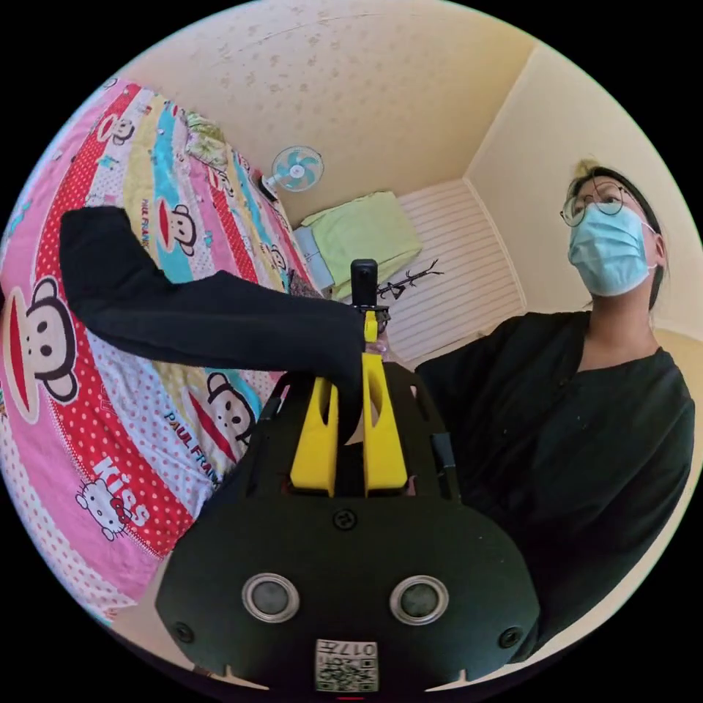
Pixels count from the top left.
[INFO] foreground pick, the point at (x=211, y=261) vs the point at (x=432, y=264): the point at (x=211, y=261)
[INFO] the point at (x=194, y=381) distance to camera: 0.31 metres
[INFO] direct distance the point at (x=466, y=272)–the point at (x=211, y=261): 2.47 metres
